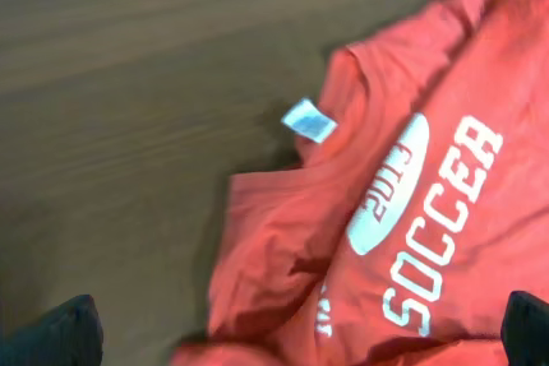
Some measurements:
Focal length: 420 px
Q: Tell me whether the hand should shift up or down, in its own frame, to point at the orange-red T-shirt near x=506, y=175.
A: Down
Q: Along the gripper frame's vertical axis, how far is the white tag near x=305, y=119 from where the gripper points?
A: 5 cm down
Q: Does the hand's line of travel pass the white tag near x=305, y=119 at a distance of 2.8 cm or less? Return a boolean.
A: False
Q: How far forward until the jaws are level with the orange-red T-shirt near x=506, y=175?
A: 30 cm
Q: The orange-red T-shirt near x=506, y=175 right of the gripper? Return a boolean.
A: True
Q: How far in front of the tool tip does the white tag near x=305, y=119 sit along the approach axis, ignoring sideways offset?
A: 29 cm
